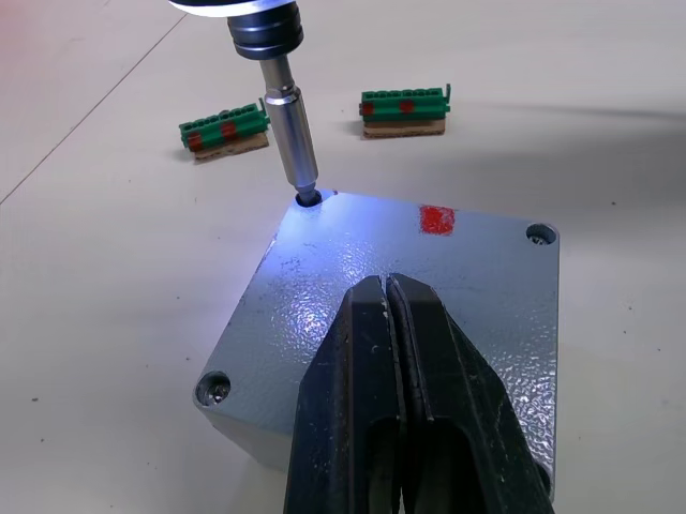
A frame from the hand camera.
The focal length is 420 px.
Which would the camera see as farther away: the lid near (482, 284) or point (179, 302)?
point (179, 302)

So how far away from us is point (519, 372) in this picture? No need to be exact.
9 centimeters

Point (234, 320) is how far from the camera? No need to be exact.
10 centimeters

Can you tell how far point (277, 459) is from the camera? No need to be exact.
12 centimeters

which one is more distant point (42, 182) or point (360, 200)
point (42, 182)

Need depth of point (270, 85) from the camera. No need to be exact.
9 centimeters

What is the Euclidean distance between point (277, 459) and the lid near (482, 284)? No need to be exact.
7 centimeters

